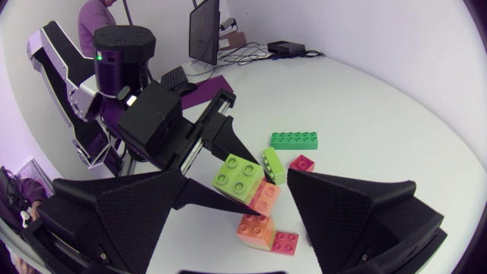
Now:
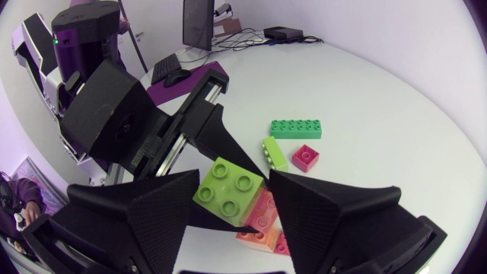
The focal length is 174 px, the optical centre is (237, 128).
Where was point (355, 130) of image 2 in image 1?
[351, 140]
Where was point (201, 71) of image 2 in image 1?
[207, 84]
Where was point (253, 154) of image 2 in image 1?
hidden
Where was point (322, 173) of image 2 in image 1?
hidden
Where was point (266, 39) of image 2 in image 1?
[270, 53]
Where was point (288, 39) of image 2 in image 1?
[291, 54]
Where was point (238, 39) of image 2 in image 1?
[243, 54]
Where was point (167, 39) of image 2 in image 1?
[172, 52]
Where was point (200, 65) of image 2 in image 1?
[206, 78]
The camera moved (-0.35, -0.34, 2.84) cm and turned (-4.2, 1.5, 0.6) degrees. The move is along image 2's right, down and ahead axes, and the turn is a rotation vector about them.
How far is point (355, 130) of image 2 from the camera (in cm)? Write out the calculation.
Match in image 1: (351, 140)
Lens distortion: too large to triangulate
Depth by eye ≈ 28.3 cm
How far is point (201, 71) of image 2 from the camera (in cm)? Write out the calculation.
Match in image 1: (207, 84)
Lens distortion: small
With the camera's turn undone = (207, 84) rotated by (4.2, -1.5, -0.6) degrees = (201, 70)
Shift in y = 70 - 71 = -1 px, too small to triangulate
Depth by eye ≈ 70.1 cm
